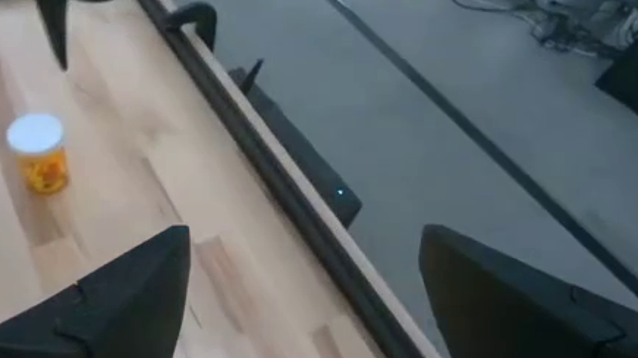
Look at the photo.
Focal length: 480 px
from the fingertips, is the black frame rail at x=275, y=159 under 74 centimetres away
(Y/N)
Y
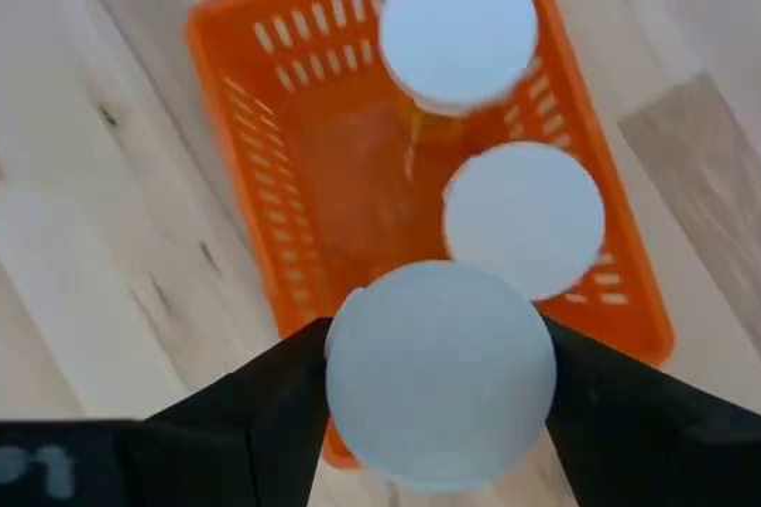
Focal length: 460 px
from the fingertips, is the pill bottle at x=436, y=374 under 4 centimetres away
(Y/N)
Y
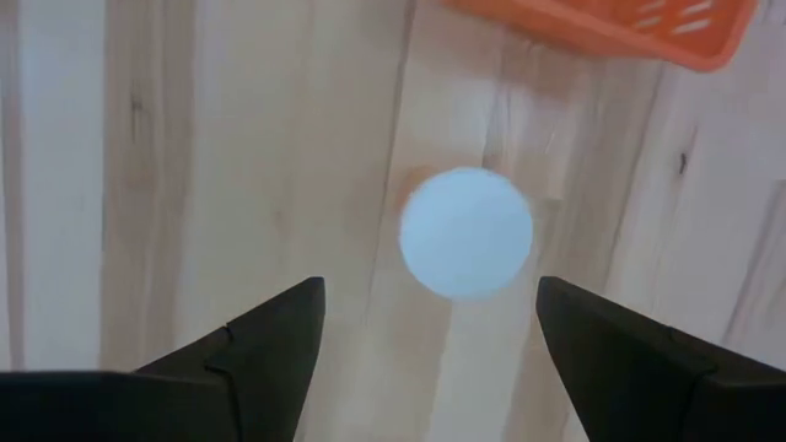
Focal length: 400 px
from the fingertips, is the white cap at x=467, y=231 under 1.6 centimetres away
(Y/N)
N
